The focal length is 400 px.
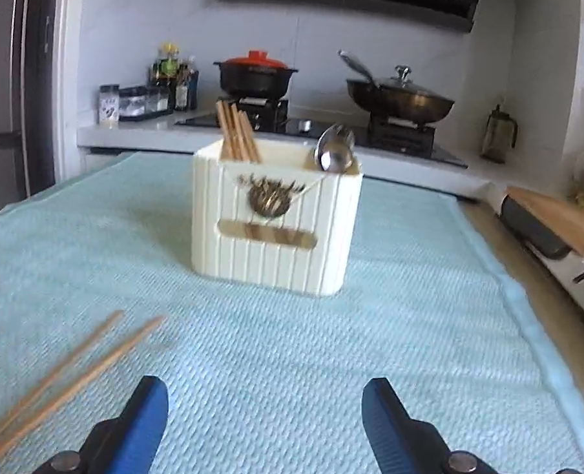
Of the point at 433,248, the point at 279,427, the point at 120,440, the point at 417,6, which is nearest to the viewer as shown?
the point at 120,440

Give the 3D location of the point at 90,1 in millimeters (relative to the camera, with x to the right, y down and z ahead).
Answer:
(-511, -641, 816)

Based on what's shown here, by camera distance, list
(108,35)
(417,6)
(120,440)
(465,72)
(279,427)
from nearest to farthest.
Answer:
(120,440)
(279,427)
(108,35)
(417,6)
(465,72)

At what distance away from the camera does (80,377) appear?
0.795 ft

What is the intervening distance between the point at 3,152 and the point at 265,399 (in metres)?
1.089

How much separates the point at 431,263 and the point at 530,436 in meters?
0.292

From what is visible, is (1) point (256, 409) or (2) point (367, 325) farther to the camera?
(2) point (367, 325)

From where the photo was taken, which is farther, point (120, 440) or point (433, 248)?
point (433, 248)

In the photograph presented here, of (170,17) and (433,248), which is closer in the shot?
(433,248)

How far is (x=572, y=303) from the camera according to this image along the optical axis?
0.454 meters

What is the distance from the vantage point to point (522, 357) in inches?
13.12

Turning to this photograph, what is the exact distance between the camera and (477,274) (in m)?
0.478

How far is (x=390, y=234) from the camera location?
588mm

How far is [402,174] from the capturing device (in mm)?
851

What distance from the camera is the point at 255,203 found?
0.362 metres

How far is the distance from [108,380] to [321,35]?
4.413 ft

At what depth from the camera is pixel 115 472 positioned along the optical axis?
65mm

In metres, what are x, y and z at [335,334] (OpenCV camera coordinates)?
(0.039, 0.085, 0.340)

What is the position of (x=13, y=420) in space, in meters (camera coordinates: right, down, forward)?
(-0.181, 0.116, 0.190)

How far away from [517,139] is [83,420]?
1.340 metres

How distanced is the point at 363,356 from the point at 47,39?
992 millimetres

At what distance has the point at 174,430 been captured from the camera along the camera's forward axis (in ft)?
0.720

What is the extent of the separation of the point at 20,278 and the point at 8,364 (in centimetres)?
14.6
